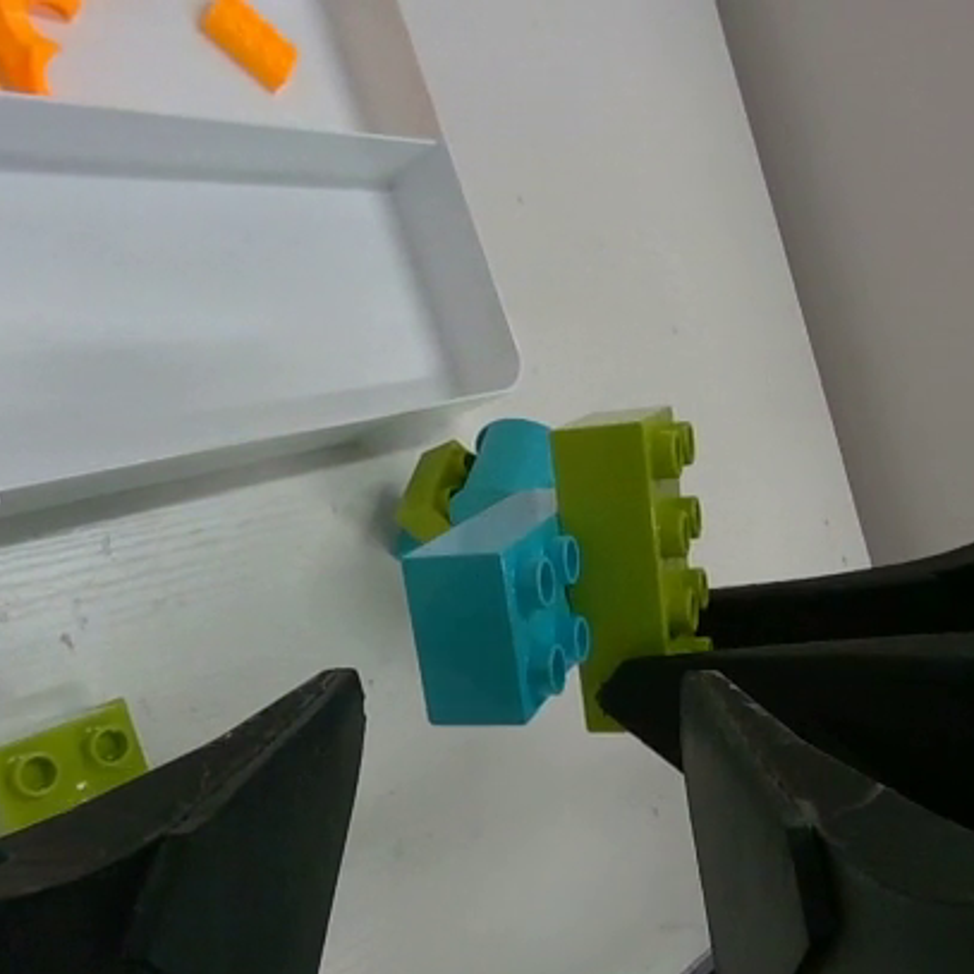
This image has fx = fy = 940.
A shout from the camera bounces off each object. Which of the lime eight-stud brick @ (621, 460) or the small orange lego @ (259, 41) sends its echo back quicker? The lime eight-stud brick
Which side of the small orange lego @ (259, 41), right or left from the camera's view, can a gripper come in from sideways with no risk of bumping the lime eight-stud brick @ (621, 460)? Left
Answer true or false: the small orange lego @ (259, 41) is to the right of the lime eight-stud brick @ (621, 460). False
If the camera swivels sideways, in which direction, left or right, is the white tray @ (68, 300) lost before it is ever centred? Right
